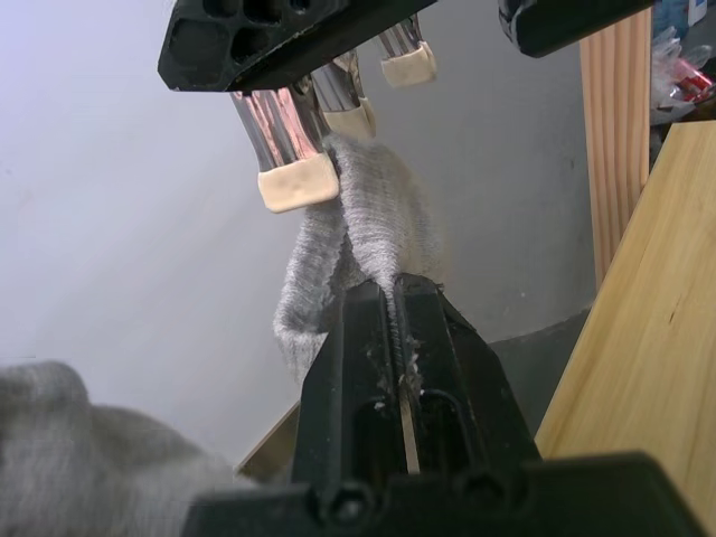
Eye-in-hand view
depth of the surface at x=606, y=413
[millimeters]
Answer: 207 millimeters
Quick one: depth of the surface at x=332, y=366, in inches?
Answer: 2.9 inches
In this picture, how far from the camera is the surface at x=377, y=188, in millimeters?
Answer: 111 millimeters
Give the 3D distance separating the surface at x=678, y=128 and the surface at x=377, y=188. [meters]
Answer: 0.360 meters
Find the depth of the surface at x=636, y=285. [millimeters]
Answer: 256 millimeters
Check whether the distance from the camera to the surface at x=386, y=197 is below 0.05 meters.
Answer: no
